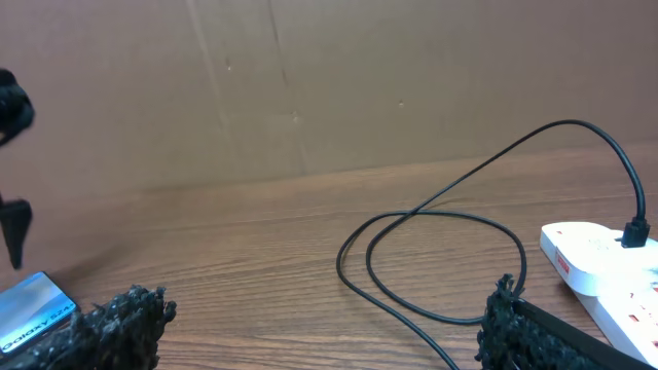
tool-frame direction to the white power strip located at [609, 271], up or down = down
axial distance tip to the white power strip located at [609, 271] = 0.13 m
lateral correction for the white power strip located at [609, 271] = right
